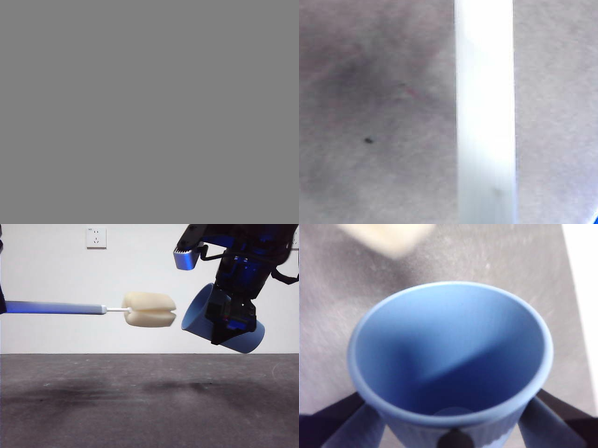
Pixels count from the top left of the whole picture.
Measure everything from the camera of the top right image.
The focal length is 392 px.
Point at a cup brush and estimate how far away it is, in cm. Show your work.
Pixel: (482, 111)
Edge pixels: (457, 162), (515, 162)
Apparent size = 515 - 457 = 58 px
Physical size ≈ 1.7 cm
Depth = focal length * physical size / apparent size = 392 * 1.7 / 58 = 11.5 cm
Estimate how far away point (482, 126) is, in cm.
11.3
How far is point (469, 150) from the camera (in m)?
0.114
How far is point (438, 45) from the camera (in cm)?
26.2
